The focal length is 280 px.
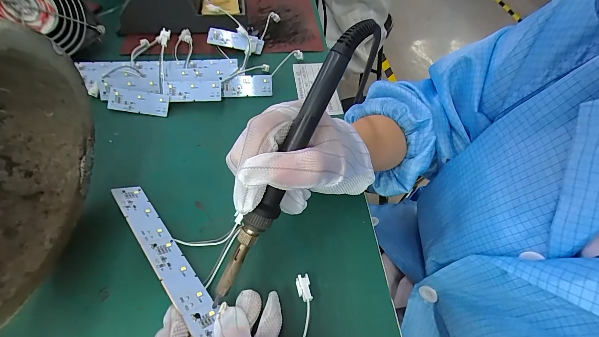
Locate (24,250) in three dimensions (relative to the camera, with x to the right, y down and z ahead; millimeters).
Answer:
(-199, 59, 204)

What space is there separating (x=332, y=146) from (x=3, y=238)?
0.240m

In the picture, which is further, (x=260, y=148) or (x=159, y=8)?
(x=159, y=8)

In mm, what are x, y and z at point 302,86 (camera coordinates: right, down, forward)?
(4, -105, 362)

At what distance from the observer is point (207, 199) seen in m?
0.265

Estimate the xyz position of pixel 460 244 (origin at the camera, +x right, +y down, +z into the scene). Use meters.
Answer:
(0.143, 0.067, 0.252)

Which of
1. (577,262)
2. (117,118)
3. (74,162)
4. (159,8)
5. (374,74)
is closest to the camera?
(577,262)

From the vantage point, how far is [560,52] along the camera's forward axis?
0.660 feet

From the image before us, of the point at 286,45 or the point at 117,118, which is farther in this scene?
the point at 286,45

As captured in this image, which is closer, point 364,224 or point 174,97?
point 364,224

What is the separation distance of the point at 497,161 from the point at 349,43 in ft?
0.522

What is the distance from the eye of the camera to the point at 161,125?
315 mm

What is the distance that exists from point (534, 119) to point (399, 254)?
23.0cm

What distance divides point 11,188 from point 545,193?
0.379 m

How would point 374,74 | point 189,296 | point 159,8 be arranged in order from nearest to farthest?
point 189,296
point 159,8
point 374,74

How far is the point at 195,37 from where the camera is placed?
40.5cm

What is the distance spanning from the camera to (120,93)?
316mm

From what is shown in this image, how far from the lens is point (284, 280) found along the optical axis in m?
0.227

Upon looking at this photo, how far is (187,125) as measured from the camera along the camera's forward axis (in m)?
0.314

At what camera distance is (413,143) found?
0.283m

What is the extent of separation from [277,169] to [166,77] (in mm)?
251

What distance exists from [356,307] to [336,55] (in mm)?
187

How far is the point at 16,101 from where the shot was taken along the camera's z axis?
19.3 centimetres
